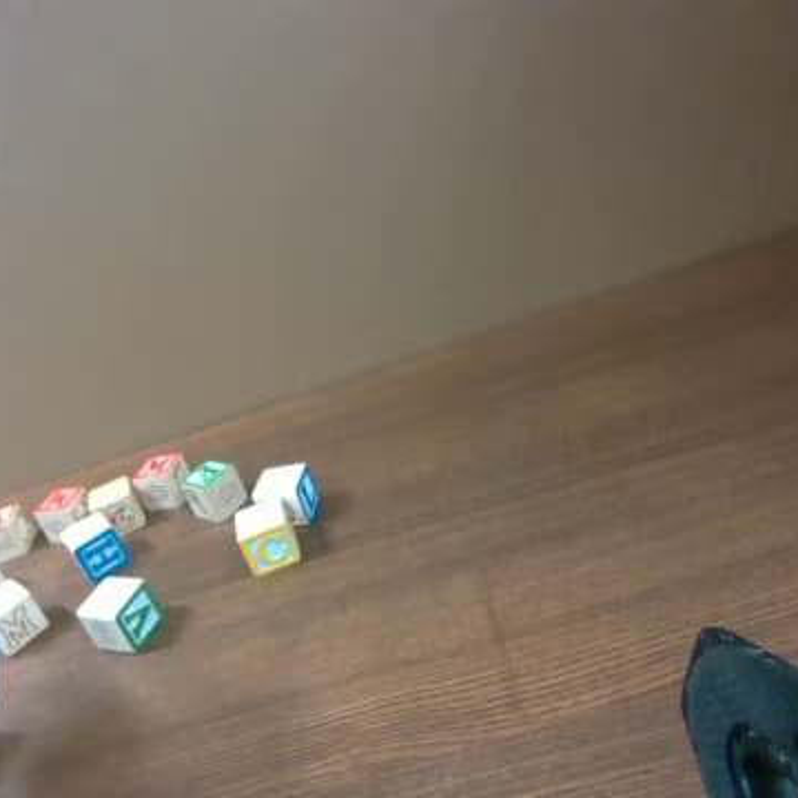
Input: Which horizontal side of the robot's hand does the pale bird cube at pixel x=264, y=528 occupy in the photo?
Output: Left.
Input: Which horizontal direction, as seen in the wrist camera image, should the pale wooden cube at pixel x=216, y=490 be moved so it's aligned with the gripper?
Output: Right.
